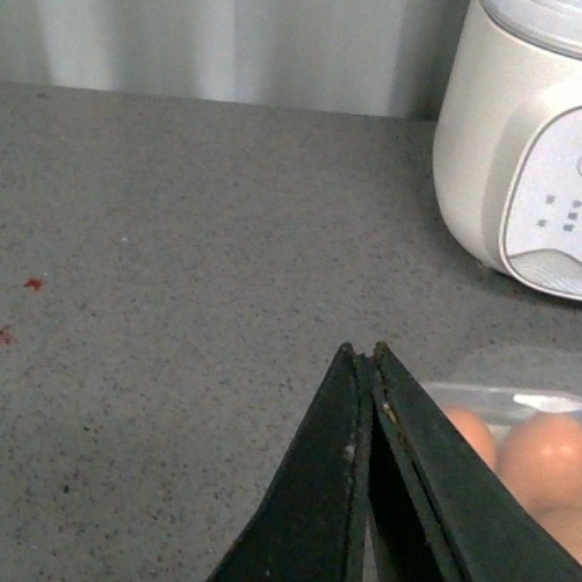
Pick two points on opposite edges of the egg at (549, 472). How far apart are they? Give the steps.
True size ≈ 3.9 cm
Edges: (543, 412), (553, 508)
Size in pixels = √((553 - 543)² + (508 - 412)²) = 97 px
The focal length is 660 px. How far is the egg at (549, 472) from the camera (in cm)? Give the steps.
Depth = focal length × true size / size in pixels = 660 × 3.9 / 97 = 26.5 cm
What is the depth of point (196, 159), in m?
0.568
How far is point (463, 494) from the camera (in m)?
0.068
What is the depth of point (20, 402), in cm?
34.1
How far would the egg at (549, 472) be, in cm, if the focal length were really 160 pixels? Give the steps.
Depth = focal length × true size / size in pixels = 160 × 3.9 / 97 = 6.4 cm
